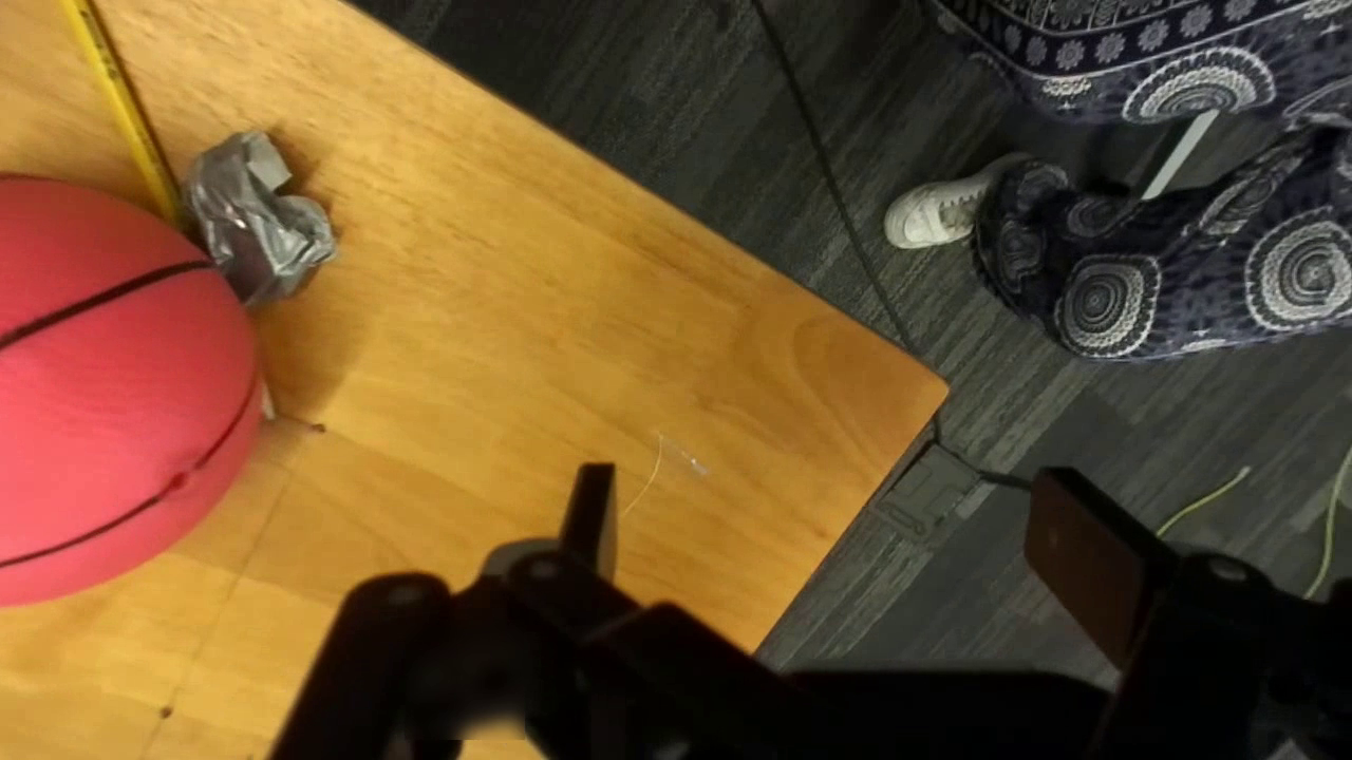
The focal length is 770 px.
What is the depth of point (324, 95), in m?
0.26
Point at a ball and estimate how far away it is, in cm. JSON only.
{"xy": [116, 396], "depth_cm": 18.8}
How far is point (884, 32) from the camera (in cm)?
114.1
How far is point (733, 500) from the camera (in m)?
0.35
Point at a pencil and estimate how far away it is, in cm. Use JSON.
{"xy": [118, 97], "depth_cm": 24.3}
